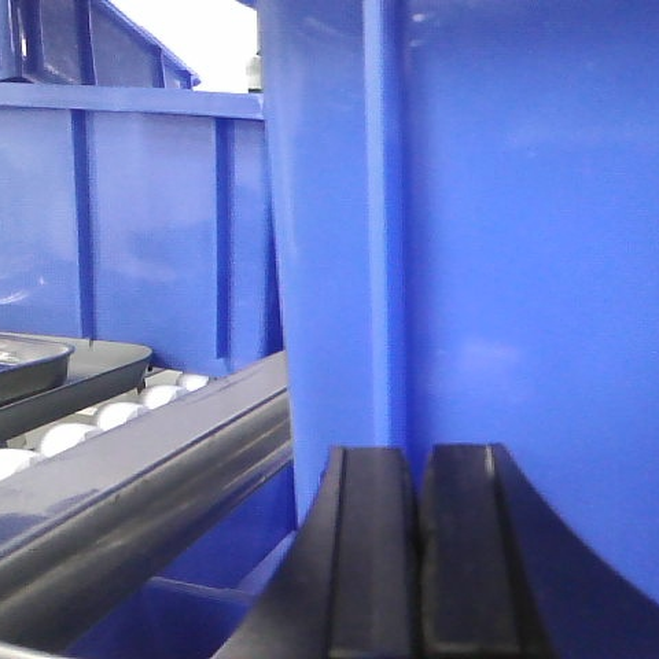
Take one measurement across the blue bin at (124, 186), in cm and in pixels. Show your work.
True size ≈ 16.3 cm
Opposite edges: (124, 89), (124, 341)
Size in the image = 341 − 89 = 252 px
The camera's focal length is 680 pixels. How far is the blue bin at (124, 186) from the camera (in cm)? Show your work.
Distance = focal length × true size / size in the image = 680 × 16.3 / 252 = 44.0 cm
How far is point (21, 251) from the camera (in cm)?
46.5
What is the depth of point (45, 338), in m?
0.468
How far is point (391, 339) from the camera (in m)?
0.152
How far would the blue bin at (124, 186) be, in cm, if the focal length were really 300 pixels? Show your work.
Distance = focal length × true size / size in the image = 300 × 16.3 / 252 = 19.4 cm
